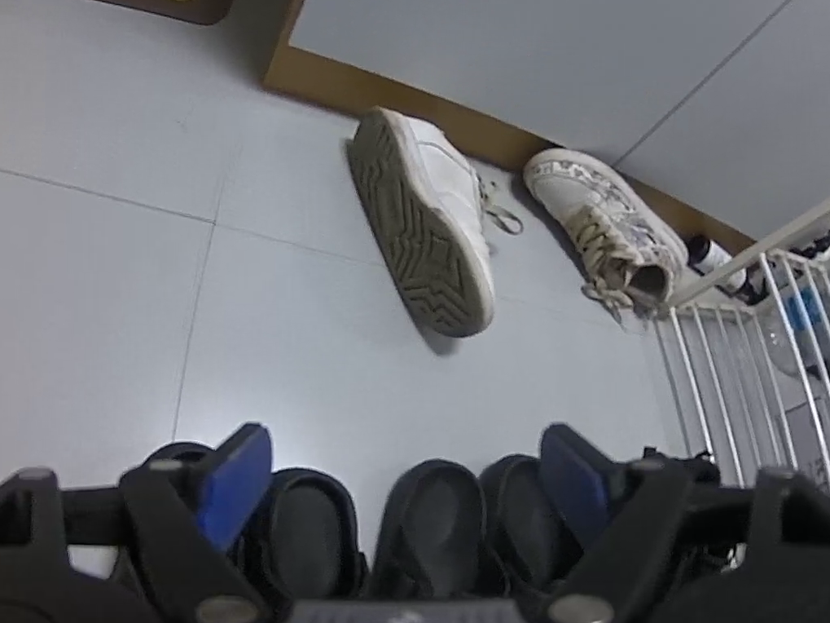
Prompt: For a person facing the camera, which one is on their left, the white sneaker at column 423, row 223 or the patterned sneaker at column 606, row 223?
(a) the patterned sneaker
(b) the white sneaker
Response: (a)

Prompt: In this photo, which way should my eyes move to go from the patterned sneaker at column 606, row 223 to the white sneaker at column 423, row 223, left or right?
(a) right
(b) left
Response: (b)

